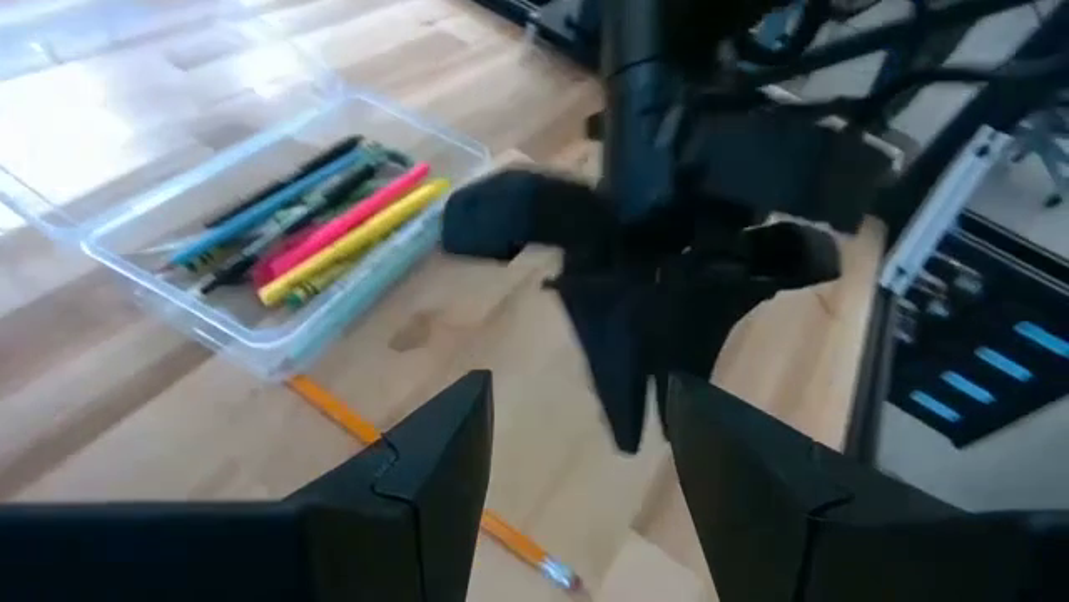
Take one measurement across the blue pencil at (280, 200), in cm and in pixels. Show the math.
Physical size ≈ 13.9 cm
Edges: (171, 263), (361, 154)
Size in pixels = √((361 − 171)² + (263 − 154)²) = 219 px
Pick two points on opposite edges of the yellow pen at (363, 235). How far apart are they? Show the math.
Physical size ≈ 14.0 cm
Edges: (262, 301), (447, 182)
Size in pixels = √((447 − 262)² + (301 − 182)²) = 220 px
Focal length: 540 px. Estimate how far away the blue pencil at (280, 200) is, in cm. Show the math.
Depth = focal length × physical size / size in pixels = 540 × 13.9 / 219 = 34.3 cm
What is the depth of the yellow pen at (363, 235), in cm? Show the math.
Depth = focal length × physical size / size in pixels = 540 × 14.0 / 220 = 34.4 cm
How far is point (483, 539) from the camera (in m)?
0.25
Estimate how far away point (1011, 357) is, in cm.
51.6
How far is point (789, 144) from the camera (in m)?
0.17
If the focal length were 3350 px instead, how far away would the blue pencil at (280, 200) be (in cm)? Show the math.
Depth = focal length × physical size / size in pixels = 3350 × 13.9 / 219 = 212.6 cm
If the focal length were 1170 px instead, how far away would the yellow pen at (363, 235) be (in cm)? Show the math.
Depth = focal length × physical size / size in pixels = 1170 × 14.0 / 220 = 74.5 cm
